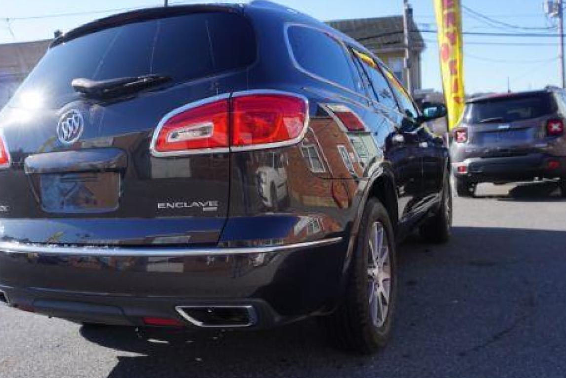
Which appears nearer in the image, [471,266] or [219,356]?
[219,356]

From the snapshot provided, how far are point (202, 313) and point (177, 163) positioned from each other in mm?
606

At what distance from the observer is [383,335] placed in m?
3.19

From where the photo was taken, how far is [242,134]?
2340 millimetres

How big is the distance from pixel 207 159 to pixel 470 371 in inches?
65.6

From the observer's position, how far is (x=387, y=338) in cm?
323

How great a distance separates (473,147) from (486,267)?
480 centimetres

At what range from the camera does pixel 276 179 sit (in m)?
2.36

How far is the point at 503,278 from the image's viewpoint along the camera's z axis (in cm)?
471

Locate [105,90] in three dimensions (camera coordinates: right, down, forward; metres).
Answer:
(-0.76, -0.42, 2.53)

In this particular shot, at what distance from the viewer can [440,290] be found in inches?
174

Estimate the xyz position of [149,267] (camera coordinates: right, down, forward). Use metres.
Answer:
(-0.52, 0.31, 2.32)

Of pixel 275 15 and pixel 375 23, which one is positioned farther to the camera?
pixel 375 23

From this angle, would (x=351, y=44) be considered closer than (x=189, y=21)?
No

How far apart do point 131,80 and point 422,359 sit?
1.98 meters

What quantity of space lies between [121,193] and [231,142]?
20.5 inches

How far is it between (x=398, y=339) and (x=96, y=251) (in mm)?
1824

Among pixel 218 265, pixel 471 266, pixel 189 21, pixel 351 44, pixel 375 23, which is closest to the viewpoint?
pixel 218 265

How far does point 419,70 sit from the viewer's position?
35.2 m

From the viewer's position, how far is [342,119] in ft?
9.41

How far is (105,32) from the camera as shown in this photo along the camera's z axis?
9.74ft

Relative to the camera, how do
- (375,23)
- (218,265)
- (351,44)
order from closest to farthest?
1. (218,265)
2. (351,44)
3. (375,23)

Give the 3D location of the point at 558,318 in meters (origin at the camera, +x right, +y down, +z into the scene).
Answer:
(1.66, 0.78, 3.71)
